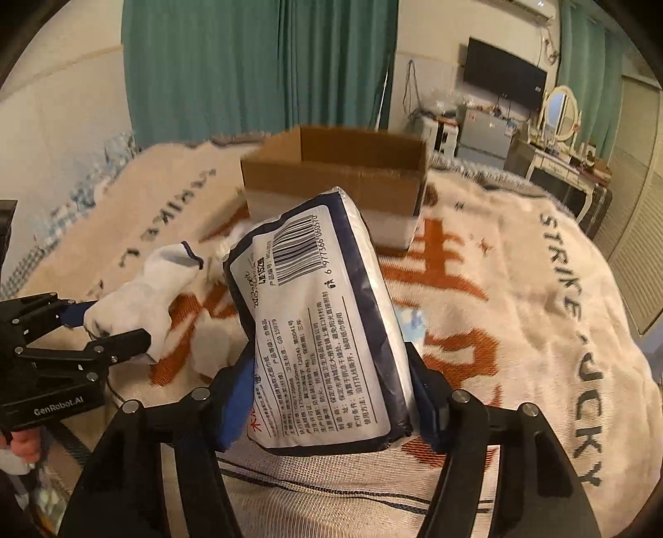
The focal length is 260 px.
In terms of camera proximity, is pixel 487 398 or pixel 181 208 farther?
pixel 181 208

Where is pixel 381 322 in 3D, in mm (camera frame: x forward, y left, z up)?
(87, -17, -16)

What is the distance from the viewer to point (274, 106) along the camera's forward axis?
5.583 feet

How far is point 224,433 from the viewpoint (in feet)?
0.199

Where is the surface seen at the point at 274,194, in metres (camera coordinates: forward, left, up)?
(0.284, 0.066, 0.098)

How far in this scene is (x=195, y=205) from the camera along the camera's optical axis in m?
0.408

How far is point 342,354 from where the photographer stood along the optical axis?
0.281 ft

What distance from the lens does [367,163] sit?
40.1 centimetres

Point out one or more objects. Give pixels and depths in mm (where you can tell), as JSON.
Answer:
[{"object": "TV", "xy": [504, 73]}, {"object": "tissue pack", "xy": [323, 323], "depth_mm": 91}, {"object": "cluttered dresser", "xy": [568, 166]}, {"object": "cream blanket", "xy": [518, 298], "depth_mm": 264}]

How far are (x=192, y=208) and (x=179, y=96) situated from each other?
3.198 ft

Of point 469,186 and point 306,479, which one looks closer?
point 306,479

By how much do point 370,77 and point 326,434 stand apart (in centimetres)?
229.3

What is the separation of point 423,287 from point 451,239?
0.113m

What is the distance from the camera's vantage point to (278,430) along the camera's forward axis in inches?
3.39

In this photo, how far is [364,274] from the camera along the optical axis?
0.305ft

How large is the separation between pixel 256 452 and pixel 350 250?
0.546 feet

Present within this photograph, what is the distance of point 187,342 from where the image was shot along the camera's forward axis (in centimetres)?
22.7
